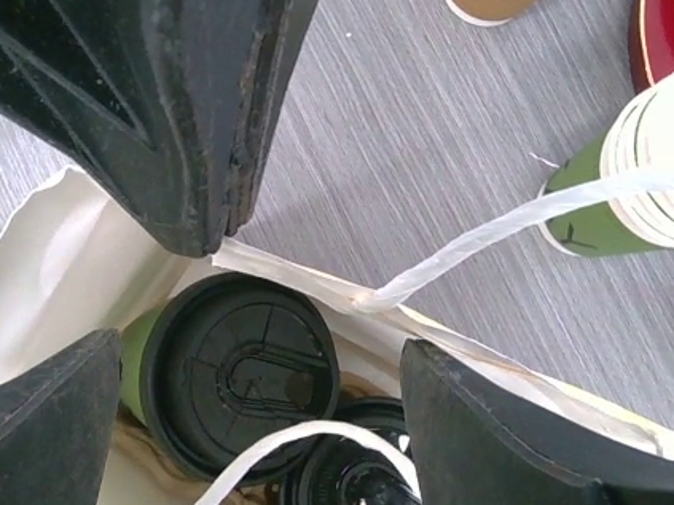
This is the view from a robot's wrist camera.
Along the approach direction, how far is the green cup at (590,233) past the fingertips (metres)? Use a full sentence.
Only counting the approach direction, the green cup at (590,233) is forward of the fingertip plane by 0.169 metres.
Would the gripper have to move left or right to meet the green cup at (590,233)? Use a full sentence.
Relative to the end effector, the green cup at (590,233) falls on the right.
